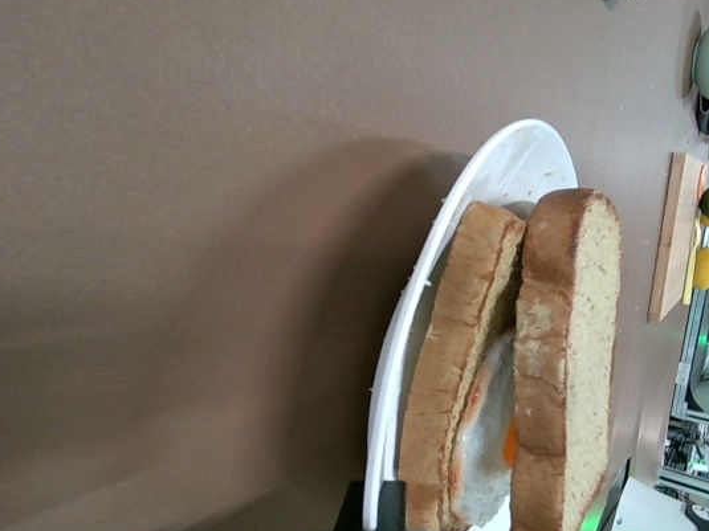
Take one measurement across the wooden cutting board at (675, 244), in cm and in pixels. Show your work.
True size ~ 23.6 cm
Endpoints: (664, 317), (690, 155)
Size in the image = sqrt((690 - 664)**2 + (317 - 155)**2) = 164 px
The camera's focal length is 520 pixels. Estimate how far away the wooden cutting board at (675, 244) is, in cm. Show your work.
Depth = focal length * true size / size in the image = 520 * 23.6 / 164 = 74.8 cm
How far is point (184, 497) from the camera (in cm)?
13.0
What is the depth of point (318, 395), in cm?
16.6
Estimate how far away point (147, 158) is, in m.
0.109
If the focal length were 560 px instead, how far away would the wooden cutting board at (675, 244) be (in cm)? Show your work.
Depth = focal length * true size / size in the image = 560 * 23.6 / 164 = 80.6 cm
